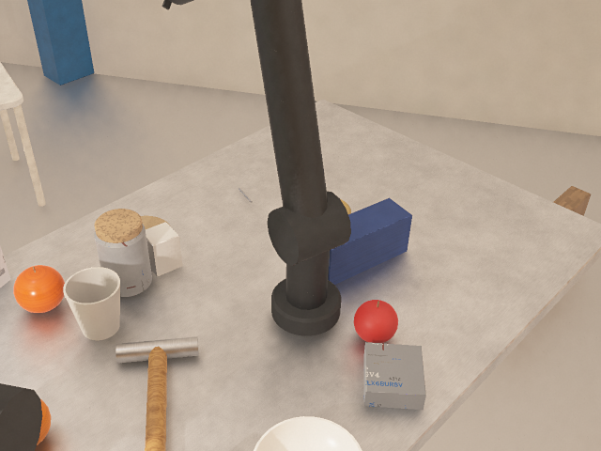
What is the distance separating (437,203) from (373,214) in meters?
0.210

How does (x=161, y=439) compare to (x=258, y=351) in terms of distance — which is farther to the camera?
(x=258, y=351)

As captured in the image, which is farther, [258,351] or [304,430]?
[258,351]

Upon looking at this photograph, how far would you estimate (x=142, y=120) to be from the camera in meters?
3.230

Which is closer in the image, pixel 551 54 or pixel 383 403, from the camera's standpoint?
pixel 383 403

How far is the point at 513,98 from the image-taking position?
10.462ft

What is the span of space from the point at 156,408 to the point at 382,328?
0.320 metres

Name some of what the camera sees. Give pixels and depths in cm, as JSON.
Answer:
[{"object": "block", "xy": [371, 240], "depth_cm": 108.4}, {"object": "box", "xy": [393, 376], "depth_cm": 90.9}]

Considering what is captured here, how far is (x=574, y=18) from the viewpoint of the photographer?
9.581ft

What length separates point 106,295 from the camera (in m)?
1.009

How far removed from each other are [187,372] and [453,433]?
3.852 feet

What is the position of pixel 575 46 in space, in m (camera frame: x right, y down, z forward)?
(1.184, -0.771, 2.989)

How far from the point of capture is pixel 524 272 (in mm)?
1123

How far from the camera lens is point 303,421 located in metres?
0.847

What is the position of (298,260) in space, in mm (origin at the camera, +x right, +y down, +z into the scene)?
(-3, 46, 909)

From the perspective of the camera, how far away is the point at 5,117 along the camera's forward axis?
281.2cm

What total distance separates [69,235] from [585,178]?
2378 mm

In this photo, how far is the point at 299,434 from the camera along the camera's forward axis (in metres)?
0.849
